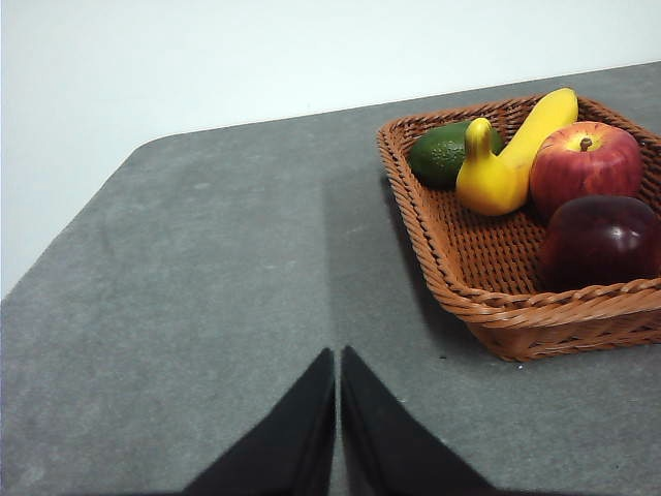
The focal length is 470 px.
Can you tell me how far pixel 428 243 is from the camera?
0.878 feet

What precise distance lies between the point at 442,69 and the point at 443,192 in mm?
353

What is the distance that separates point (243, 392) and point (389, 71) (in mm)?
561

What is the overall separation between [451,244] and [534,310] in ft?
0.476

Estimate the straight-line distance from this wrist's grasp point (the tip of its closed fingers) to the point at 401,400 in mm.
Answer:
146

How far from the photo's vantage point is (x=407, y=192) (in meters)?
0.321

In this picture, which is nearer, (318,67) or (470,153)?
(470,153)

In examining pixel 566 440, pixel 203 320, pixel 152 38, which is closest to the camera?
pixel 566 440

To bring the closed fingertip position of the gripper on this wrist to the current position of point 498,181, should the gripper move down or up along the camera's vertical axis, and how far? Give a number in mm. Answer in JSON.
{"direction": "up", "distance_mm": 77}

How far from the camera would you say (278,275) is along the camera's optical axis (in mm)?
372

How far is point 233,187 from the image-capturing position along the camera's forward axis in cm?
52.7

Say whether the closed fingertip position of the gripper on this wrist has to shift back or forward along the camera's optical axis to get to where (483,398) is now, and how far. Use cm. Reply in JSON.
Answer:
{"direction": "forward", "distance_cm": 12.6}

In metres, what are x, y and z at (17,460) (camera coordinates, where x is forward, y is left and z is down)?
(0.258, 0.177, 0.117)

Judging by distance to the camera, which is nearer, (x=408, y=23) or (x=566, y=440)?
(x=566, y=440)

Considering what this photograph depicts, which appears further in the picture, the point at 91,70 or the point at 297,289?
the point at 91,70

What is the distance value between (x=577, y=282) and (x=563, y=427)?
3.13 inches

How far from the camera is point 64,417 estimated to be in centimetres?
27.9

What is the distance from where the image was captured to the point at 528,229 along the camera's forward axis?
0.358 m

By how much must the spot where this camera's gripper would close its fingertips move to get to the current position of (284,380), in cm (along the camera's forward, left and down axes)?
(15.7, 3.3, 4.9)

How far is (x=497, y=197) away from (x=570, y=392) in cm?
14.2

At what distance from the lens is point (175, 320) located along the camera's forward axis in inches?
13.43

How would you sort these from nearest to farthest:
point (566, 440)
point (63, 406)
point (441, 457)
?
point (441, 457)
point (566, 440)
point (63, 406)

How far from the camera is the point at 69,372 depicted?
312 millimetres

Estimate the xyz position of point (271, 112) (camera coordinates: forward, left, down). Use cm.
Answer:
(71.4, 10.2, -20.8)

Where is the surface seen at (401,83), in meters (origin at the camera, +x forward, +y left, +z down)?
(0.708, -0.095, -0.249)

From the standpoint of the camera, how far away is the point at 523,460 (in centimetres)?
21.8

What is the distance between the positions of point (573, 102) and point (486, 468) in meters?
0.319
